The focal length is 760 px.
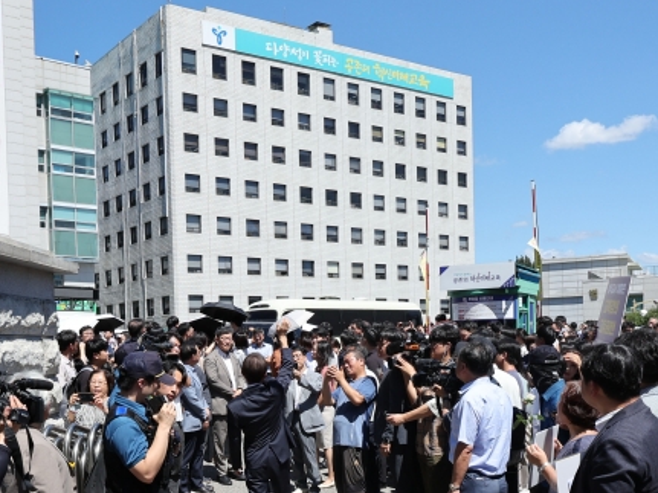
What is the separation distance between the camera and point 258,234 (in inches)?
2012

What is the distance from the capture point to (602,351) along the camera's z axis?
382 cm

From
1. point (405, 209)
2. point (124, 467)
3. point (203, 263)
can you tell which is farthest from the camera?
point (405, 209)

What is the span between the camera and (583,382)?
388 cm

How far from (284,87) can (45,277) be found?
4745 cm

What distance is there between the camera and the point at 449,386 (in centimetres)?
659

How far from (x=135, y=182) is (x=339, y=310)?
77.5 ft

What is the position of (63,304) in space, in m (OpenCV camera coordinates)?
(-14.97, 3.26, 41.69)

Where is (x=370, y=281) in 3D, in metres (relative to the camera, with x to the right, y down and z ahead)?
(3.00, 2.60, 56.18)

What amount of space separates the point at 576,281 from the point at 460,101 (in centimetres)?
2736

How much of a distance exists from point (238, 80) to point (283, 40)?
4.92 metres

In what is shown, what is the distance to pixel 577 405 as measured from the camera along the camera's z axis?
4991 mm

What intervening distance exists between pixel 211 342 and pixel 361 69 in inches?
1857

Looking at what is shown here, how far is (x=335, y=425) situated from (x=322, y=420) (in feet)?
3.97

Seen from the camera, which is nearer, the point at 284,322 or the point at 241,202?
the point at 284,322

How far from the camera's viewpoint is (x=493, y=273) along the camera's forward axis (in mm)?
32371

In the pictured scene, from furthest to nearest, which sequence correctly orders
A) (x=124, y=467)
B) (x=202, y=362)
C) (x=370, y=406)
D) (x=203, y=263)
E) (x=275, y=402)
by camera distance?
(x=203, y=263) > (x=202, y=362) > (x=370, y=406) > (x=275, y=402) > (x=124, y=467)

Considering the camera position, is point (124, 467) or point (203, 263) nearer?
point (124, 467)

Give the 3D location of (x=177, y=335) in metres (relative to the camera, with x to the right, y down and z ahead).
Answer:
(-2.49, 1.46, 12.29)

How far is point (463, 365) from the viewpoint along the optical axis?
19.3 feet

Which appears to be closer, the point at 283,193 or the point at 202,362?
the point at 202,362

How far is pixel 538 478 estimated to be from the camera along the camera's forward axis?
18.9 feet

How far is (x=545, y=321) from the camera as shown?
12.7 meters
